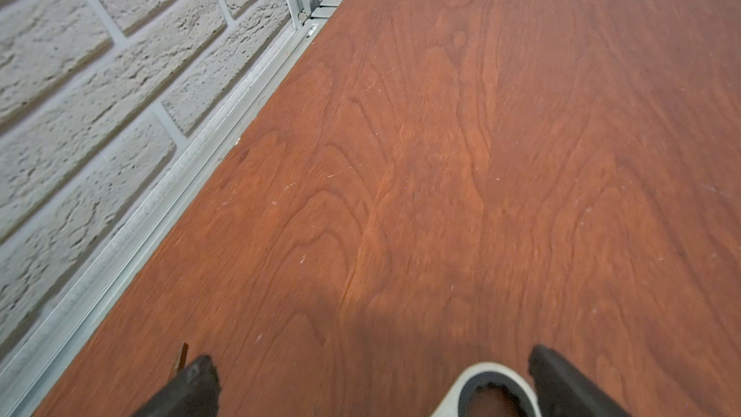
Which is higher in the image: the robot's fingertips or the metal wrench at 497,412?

the robot's fingertips

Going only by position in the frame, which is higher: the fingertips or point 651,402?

the fingertips

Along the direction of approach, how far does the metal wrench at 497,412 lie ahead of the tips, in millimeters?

approx. 17 millimeters

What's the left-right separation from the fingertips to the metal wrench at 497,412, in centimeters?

right: 5 centimeters

